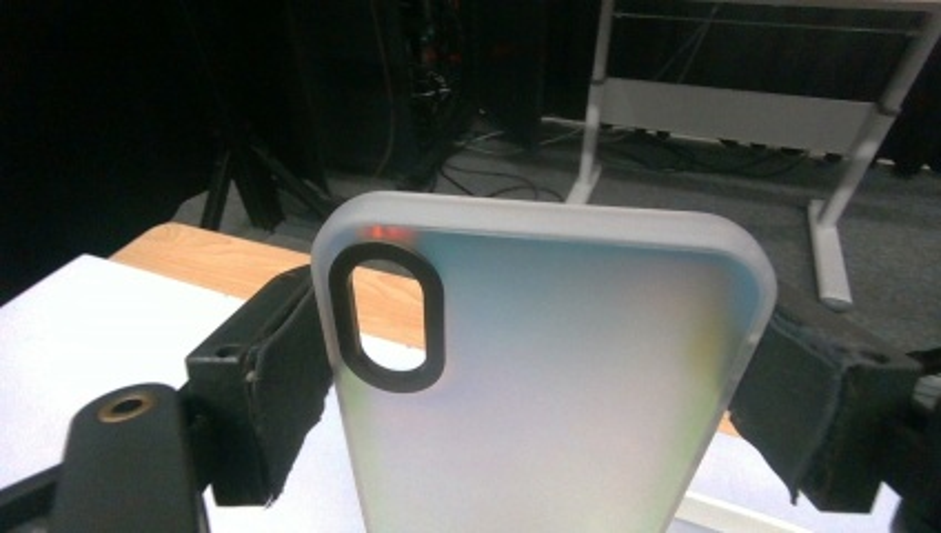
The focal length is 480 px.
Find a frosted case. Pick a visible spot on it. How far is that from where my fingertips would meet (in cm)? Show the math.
Where the fingertips would meet: at (507, 302), depth ≈ 11.2 cm
Frosted case: at (555, 376), depth ≈ 8.0 cm
Ahead = object depth - fingertip depth = 8.0 - 11.2 = -3.2 cm
Right of the fingertips ≈ 0.5 cm
Down from the fingertips ≈ 1.0 cm
Distance = √(ahead² + right² + down²) = √((-3.2)² + 0.5² + 1.0²) = 3.4 cm
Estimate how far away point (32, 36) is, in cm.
100.0
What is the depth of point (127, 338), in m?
0.427
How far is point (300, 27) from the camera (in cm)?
132.7
